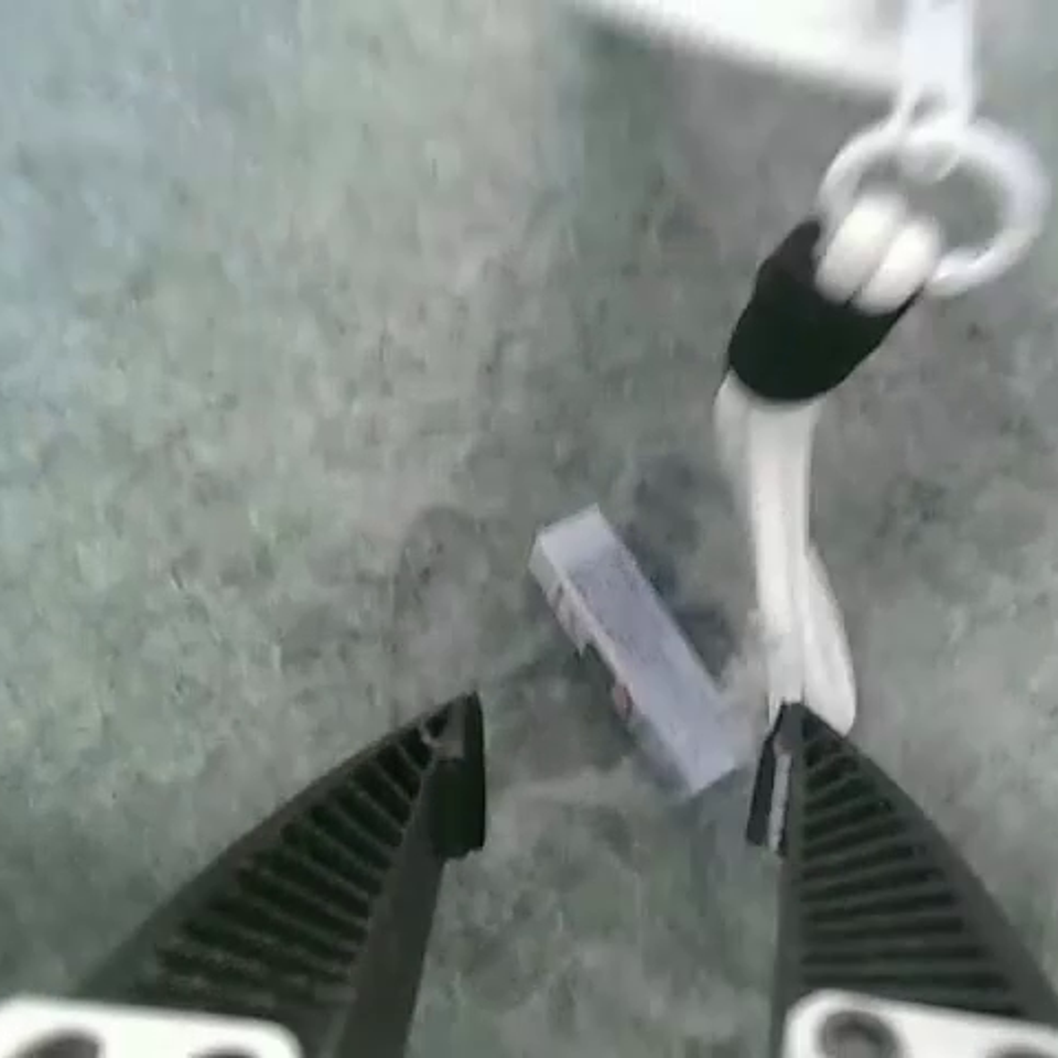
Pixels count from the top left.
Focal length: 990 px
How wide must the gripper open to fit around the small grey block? 16mm
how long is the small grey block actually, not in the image 59mm
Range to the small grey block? 192mm
